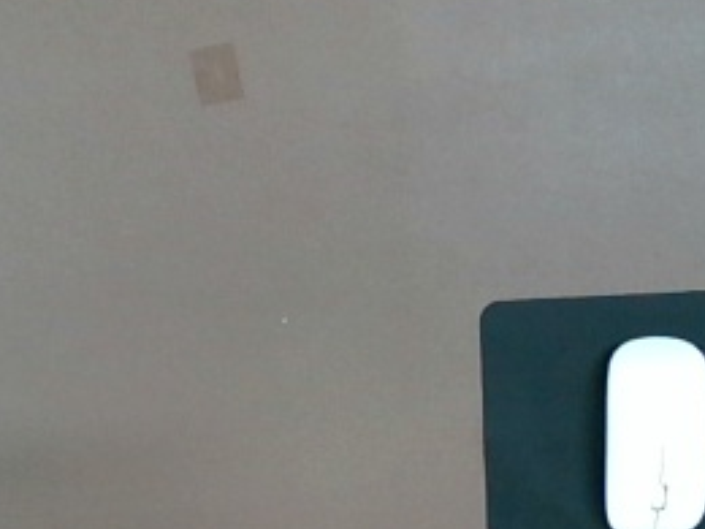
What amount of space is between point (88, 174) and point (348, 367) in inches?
6.91

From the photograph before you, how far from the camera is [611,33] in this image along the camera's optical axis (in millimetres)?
576

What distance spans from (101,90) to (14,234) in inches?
3.58

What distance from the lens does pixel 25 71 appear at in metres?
0.569

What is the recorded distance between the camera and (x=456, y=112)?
57.5cm

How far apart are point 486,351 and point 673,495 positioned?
12.9 centimetres

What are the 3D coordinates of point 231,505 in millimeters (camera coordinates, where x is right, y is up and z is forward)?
(-68, -136, 578)

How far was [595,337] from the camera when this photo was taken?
0.581 metres

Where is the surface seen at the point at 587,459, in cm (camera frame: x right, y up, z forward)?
(13.1, -11.0, 58.2)

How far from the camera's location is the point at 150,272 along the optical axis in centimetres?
57.4

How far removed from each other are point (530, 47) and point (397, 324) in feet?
0.538

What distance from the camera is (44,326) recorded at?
1.880ft

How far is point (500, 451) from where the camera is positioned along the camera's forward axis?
1.906ft

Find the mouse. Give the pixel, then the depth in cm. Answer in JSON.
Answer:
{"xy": [657, 438], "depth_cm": 56.7}

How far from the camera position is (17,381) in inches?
22.58
